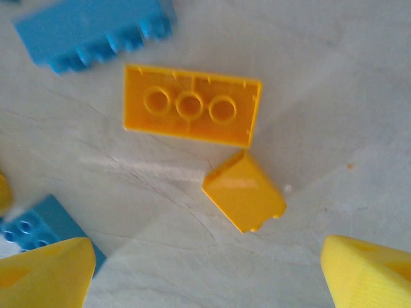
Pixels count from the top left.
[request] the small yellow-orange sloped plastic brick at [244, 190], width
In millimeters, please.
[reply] 33 mm
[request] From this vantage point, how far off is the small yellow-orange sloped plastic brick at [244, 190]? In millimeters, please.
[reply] 139 mm
